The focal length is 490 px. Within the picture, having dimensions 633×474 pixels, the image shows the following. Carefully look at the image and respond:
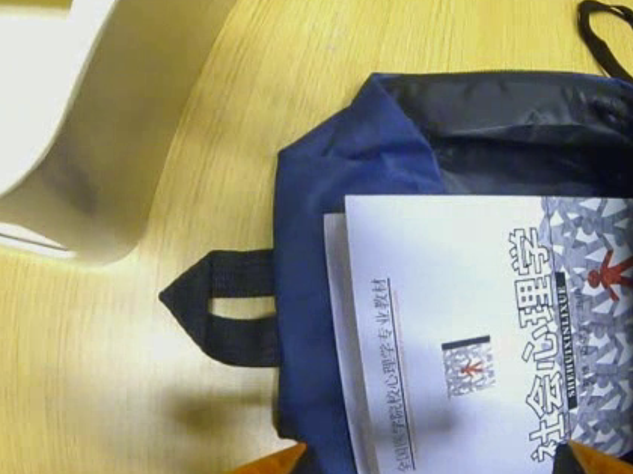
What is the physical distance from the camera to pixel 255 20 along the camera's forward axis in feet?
0.921

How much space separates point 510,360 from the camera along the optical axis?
18.9 centimetres

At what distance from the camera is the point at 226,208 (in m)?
0.256

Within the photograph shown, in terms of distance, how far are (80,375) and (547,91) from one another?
1.009ft

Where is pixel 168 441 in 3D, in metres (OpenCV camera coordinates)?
(-0.085, 0.117, 0.222)

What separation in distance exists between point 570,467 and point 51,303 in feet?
0.829

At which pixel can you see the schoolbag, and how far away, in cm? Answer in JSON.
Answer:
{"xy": [324, 197], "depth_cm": 23.3}

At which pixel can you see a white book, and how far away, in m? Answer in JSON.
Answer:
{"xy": [489, 345], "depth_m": 0.189}

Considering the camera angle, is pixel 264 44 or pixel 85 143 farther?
pixel 264 44

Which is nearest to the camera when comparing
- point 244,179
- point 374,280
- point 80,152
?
point 80,152

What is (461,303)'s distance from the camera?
19.1 cm

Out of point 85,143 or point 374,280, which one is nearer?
point 85,143

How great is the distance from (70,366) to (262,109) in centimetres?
19.4

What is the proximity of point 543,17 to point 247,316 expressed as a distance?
0.330 meters

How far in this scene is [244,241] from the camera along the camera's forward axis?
252 mm

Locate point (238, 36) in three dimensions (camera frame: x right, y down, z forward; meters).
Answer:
(-0.057, -0.142, 0.277)

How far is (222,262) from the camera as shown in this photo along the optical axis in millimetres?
241

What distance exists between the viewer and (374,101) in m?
0.241

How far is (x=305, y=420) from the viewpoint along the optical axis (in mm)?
211
